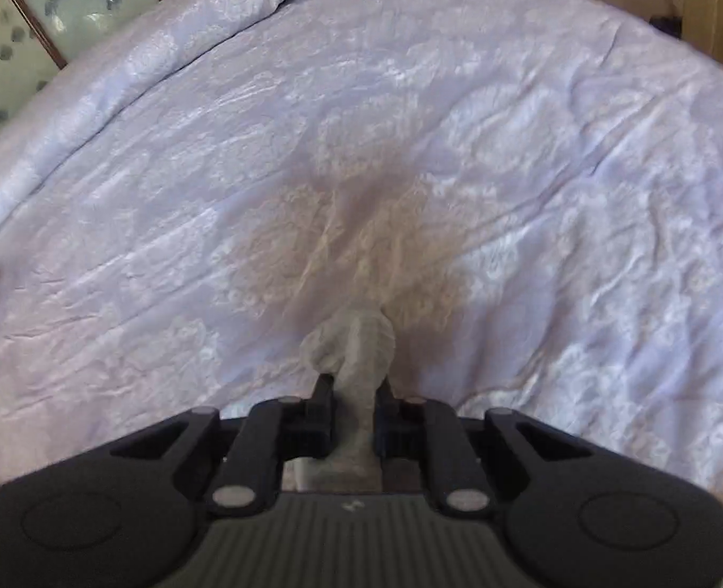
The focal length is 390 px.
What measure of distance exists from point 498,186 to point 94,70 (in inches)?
36.24

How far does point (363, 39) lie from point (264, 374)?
415 mm

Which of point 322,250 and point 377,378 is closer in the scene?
point 377,378

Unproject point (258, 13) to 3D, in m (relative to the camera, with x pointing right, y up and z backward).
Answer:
(-0.191, 0.532, -0.596)

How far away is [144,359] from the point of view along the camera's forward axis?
0.790 feet

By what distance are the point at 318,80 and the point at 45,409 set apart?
1.376ft

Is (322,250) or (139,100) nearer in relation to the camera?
(322,250)

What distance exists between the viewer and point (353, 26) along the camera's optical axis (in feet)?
1.479

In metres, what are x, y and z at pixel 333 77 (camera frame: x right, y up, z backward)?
(-0.028, 0.227, -0.373)

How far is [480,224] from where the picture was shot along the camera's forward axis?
21.2 cm

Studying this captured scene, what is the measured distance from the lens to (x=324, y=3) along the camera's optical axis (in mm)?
561

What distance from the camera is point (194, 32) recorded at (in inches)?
22.26

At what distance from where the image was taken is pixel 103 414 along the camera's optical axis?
22.6 cm

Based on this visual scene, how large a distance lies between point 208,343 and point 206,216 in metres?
0.124

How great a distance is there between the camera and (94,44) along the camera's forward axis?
1.384m

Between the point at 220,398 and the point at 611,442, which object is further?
the point at 220,398

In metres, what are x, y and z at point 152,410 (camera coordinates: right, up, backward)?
(-0.130, -0.073, -0.215)

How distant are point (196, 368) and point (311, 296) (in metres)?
0.083

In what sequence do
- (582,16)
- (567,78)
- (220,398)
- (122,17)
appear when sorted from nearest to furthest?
(220,398), (567,78), (582,16), (122,17)

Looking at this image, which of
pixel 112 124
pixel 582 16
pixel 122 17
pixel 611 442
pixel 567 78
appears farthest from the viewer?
pixel 122 17

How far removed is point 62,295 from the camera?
330 mm

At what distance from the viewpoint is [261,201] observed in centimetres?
28.9

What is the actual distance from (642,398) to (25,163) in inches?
38.49
